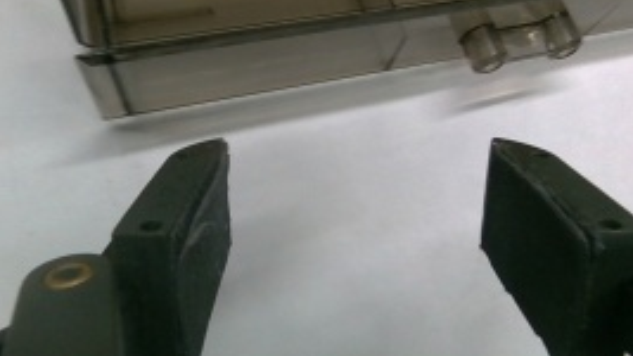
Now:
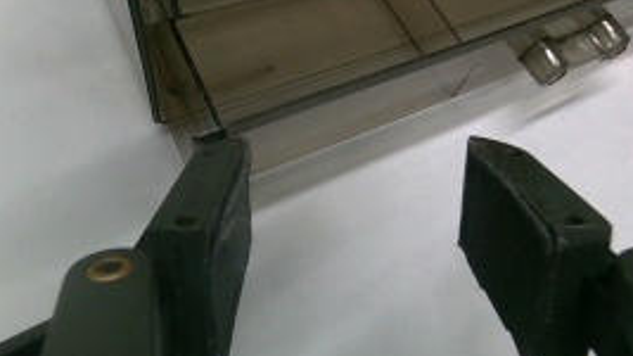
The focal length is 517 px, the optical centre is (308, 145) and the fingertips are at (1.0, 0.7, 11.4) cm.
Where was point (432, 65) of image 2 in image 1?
[357, 29]
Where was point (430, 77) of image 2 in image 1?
[358, 42]
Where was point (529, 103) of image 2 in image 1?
[473, 91]
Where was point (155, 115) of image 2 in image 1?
[79, 36]
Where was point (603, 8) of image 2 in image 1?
[560, 2]
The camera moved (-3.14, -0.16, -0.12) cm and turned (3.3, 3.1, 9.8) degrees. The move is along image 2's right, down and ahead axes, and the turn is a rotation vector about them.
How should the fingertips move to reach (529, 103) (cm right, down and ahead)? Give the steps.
Same point in image 1: (473, 91)
Lens distortion: small
Without the rotation = (473, 91) rotated by (-3.3, -3.1, -9.8) degrees = (433, 97)
Disparity in x = 433 − 529 = -96 px
Pixels from centre = 433 − 308 = 125 px
Depth = (focal length × move right − pixels from centre × move ahead) / disparity = (517 × (-3.14) − 125 × (-0.12)) / (-96) = (-1623.38 − (-15)) / (-96) = -1608.38 / (-96) = 16.8 cm
Right of the camera = (x − centre x) × depth / focal length = (529 − 308) × 16.8 / 517 = 7.2 cm
Down from the camera = (y − centre y) × depth / focal length = (103 − 145) × 16.8 / 517 = -1.4 cm
Offset = (right, down, depth) − fingertips = (7.2, -1.4, 16.8) − (1.0, 0.7, 11.4) = (6.2, -2.1, 5.4) cm
Between the fingers? no
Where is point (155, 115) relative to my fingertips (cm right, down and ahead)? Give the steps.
Same point in image 1: (79, 36)
Lens distortion: small
Without the rotation = (79, 36) rotated by (-3.3, -3.1, -9.8) degrees = (34, 108)
Disparity in x = 34 − 155 = -121 px
Pixels from centre = 34 − 308 = -274 px
Depth = (focal length × move right − pixels from centre × move ahead) / disparity = (517 × (-3.14) − (-274) × (-0.12)) / (-121) = (-1623.38 − 32.88) / (-121) = -1656.26 / (-121) = 13.7 cm
Right of the camera = (x − centre x) × depth / focal length = (155 − 308) × 13.7 / 517 = -4.1 cm
Down from the camera = (y − centre y) × depth / focal length = (115 − 145) × 13.7 / 517 = -0.8 cm
Offset = (right, down, depth) − fingertips = (-4.1, -0.8, 13.7) − (1.0, 0.7, 11.4) = (-5.1, -1.5, 2.3) cm
Between the fingers? no
